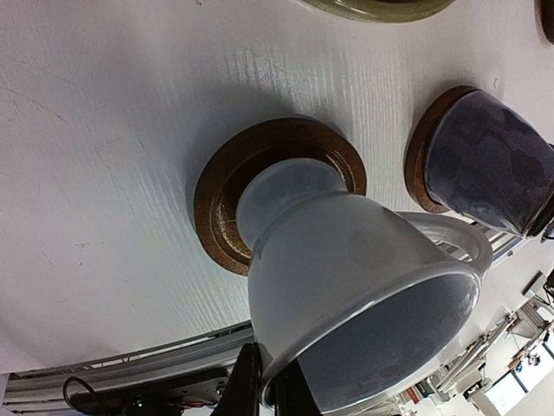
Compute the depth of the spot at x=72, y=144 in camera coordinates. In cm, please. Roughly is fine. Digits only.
13
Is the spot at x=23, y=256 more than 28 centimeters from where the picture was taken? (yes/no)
no
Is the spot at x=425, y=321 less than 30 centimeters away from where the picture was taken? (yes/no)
yes
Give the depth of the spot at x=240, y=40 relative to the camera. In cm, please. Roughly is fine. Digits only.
13
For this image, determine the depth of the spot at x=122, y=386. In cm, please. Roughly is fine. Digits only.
24
